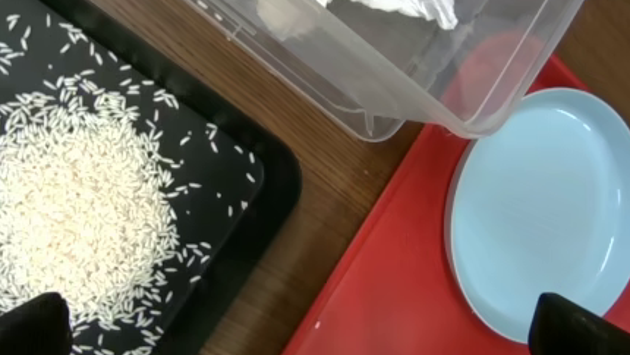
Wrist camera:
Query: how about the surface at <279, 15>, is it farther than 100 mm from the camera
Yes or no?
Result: Yes.
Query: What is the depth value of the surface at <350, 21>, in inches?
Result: Around 11.4 in.
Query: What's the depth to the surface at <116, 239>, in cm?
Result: Around 26.0 cm.
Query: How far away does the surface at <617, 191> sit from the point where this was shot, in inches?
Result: Around 15.0 in.
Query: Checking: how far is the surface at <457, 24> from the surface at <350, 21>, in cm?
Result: Around 7.7 cm.
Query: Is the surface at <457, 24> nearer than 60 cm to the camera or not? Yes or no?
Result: Yes.
